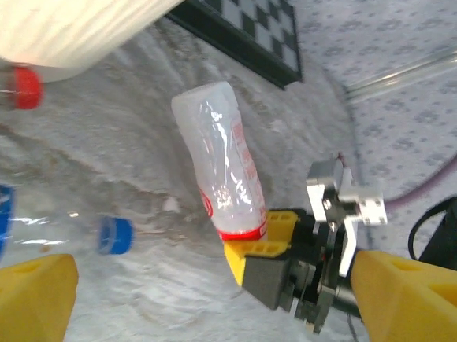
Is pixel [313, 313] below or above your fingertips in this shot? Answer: below
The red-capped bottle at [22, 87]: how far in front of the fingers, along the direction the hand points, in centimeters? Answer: 15.2 cm
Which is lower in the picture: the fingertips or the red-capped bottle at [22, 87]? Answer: the fingertips
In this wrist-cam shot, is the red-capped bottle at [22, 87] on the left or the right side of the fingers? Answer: left
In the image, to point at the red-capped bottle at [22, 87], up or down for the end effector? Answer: up
